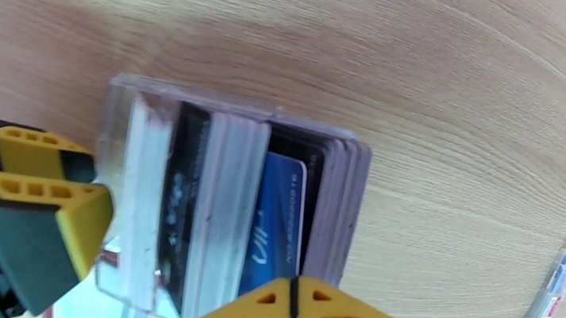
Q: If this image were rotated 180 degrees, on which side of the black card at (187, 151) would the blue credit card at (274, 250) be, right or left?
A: left
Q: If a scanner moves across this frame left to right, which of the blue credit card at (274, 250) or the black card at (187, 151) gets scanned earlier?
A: the black card
